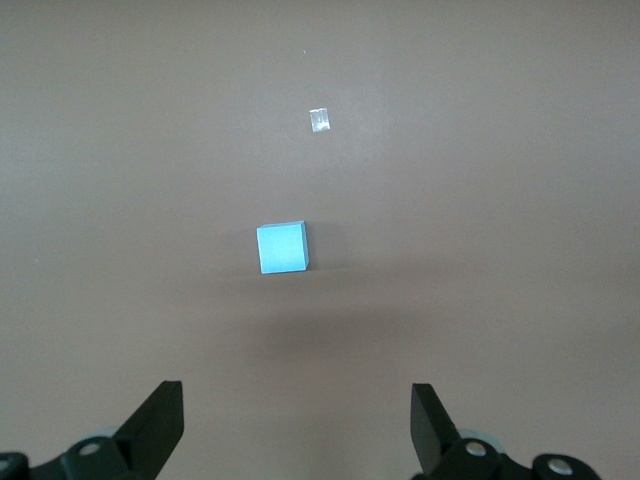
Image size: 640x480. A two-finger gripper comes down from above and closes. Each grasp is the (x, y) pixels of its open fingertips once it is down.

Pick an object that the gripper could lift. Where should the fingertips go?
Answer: [[255, 248], [314, 242]]

